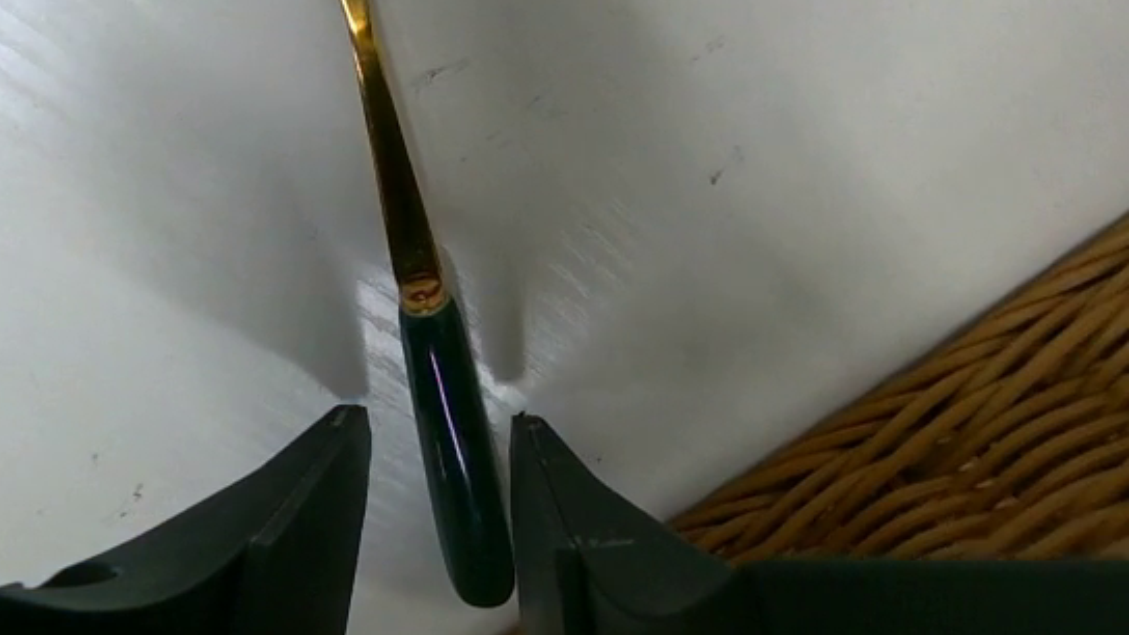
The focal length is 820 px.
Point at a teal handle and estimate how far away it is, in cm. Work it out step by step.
Location: (453, 430)
Opposite edges: (423, 463), (492, 450)
Size in the image = √((492 − 423)² + (463 − 450)²) = 70 px
Physical size ≈ 1.3 cm
Depth = focal length × physical size / size in the image = 820 × 1.3 / 70 = 15.2 cm
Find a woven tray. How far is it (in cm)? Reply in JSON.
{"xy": [988, 451], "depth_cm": 14.0}
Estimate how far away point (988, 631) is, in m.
0.032
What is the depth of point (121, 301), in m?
0.137
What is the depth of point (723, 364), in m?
0.159
